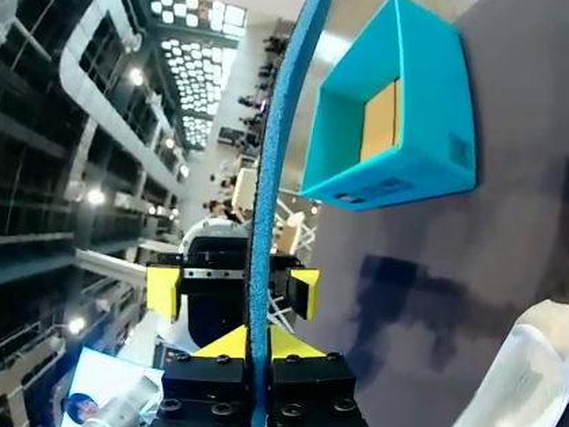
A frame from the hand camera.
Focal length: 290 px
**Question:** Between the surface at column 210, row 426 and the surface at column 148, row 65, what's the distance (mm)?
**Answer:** 7988

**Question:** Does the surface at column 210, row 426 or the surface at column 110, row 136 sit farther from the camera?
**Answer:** surface at column 110, row 136

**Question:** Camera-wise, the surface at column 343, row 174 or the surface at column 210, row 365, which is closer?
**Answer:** surface at column 210, row 365

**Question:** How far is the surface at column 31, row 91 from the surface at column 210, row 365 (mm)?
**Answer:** 5562

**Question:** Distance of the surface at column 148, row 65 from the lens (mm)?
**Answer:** 6096

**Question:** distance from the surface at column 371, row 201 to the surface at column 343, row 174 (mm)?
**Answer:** 134

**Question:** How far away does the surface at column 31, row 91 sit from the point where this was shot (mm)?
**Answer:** 3051

